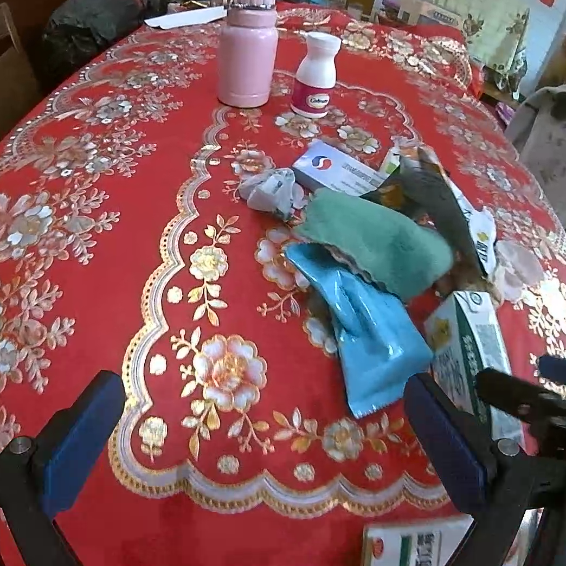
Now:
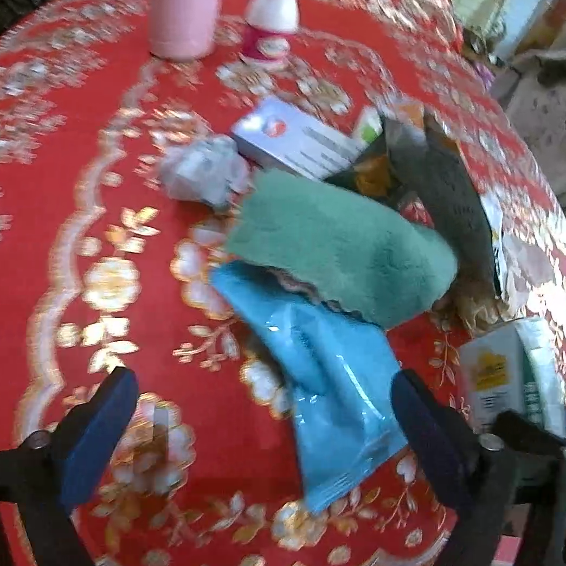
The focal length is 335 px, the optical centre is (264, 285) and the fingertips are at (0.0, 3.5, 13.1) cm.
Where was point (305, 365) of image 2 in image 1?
[348, 311]
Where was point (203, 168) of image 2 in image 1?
[276, 187]
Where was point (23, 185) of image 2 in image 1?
[126, 191]
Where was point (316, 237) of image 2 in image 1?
[354, 228]
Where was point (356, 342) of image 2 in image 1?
[383, 304]
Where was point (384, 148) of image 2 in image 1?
[398, 177]
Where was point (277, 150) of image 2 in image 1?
[324, 179]
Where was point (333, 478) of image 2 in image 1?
[369, 397]
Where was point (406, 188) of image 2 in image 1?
[417, 205]
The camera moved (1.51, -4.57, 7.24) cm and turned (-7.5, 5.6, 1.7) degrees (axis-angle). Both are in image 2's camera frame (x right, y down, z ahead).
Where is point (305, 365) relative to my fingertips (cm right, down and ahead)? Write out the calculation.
In image 1: (348, 311)
Lens distortion: small
With the camera's turn undone = (348, 311) rotated by (7.5, -5.6, -1.7) degrees = (314, 265)
Parallax in y = 265 − 365 = -100 px
Pixels from centre = 265 − 285 = -20 px
Depth = (focal length × move down − pixels from centre × move ahead) ÷ parallax = (335 × (-4.57) − (-20) × 7.24) ÷ (-100) = (-1530.95 − (-144.8)) ÷ (-100) = -1386.15 ÷ (-100) = 13.9 cm
Right of the camera = (x − centre x) × depth ÷ focal length = (305 − 264) × 13.9 ÷ 335 = 1.7 cm
Down from the camera = (y − centre y) × depth ÷ focal length = (365 − 285) × 13.9 ÷ 335 = 3.3 cm
From the fingertips = (right, down, depth) − fingertips = (1.7, 3.3, 13.9) − (0.0, 3.5, 13.1) = (1.7, -0.2, 0.8) cm
Would closing now pinch that exact spot? maybe
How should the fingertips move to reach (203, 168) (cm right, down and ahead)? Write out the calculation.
In image 1: (276, 187)
Lens distortion: too large to triangulate
Depth by eye ≈ 16.5 cm
Right of the camera ≈ -3.2 cm
Down from the camera ≈ -6.1 cm
From the fingertips = (right, down, depth) − fingertips = (-3.2, -6.1, 16.5) − (0.0, 3.5, 13.1) = (-3.2, -9.6, 3.4) cm
Would closing now pinch that exact spot? no
